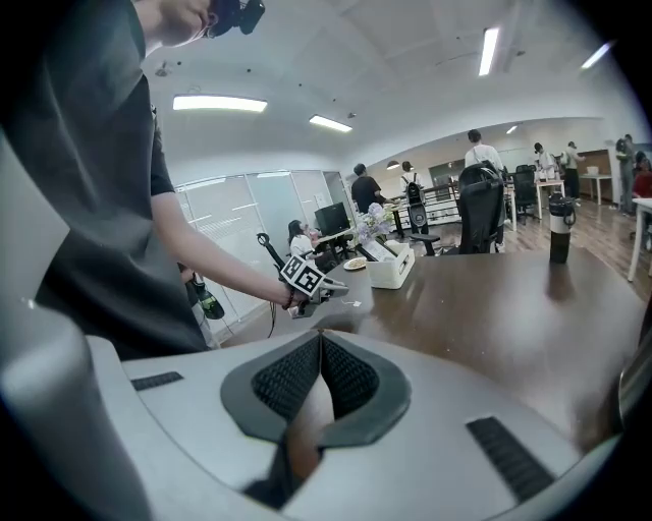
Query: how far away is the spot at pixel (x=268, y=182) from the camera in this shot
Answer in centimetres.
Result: 311.9 centimetres
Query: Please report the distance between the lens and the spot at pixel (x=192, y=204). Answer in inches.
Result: 83.3 inches
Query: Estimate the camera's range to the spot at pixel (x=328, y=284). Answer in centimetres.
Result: 42.3 centimetres
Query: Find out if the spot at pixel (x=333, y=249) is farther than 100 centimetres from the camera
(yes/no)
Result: yes
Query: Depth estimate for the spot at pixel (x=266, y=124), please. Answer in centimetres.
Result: 276.5 centimetres
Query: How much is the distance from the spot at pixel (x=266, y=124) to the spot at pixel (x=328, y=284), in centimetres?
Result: 410.0 centimetres
